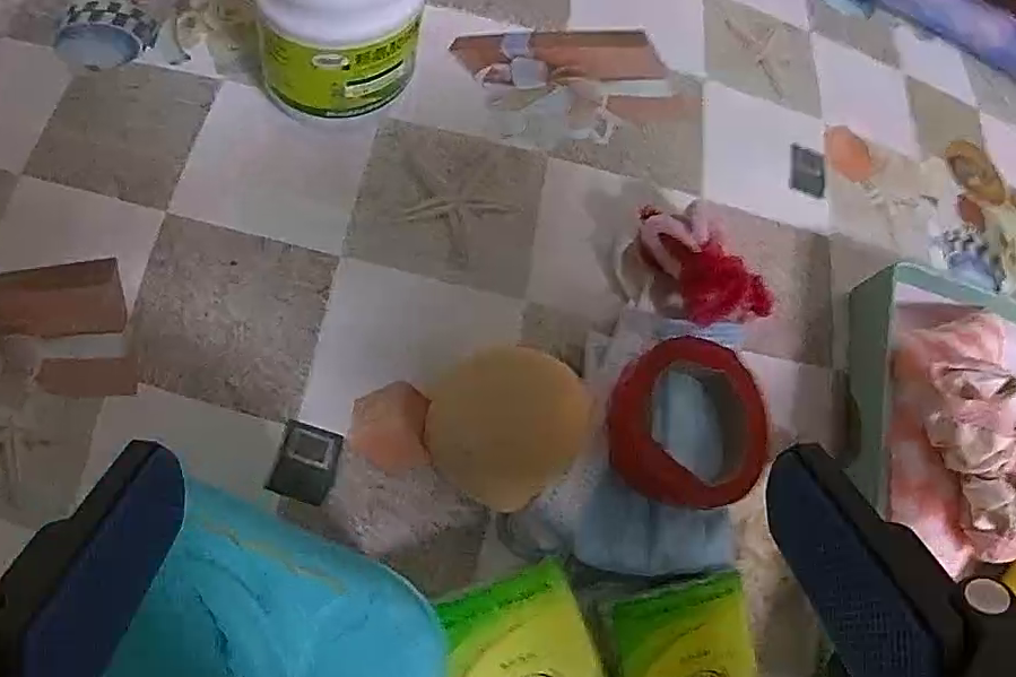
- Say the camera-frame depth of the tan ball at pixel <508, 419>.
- 0.202 meters
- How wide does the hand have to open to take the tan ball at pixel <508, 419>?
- 0.051 meters
